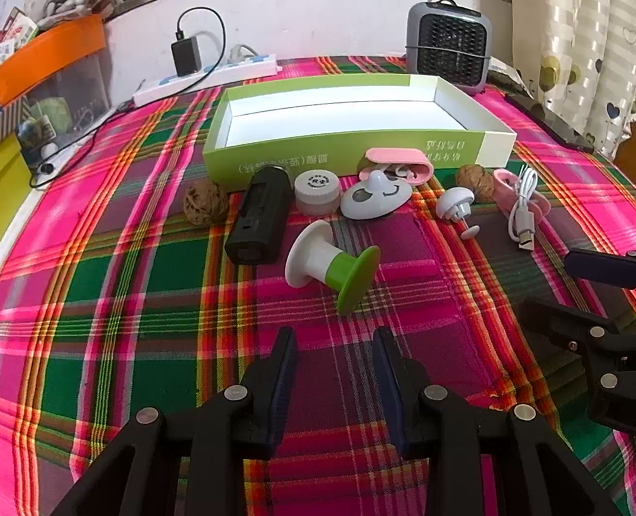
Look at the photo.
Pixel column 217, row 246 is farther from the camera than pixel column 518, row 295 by 3.4 cm.
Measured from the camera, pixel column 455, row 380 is 11.1 cm away.
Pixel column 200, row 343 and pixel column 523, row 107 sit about 47.7 cm from each other.
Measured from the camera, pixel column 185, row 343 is 13.0 cm away.
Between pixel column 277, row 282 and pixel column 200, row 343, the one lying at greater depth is pixel column 277, row 282.
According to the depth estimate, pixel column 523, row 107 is 31.8 cm from the camera.
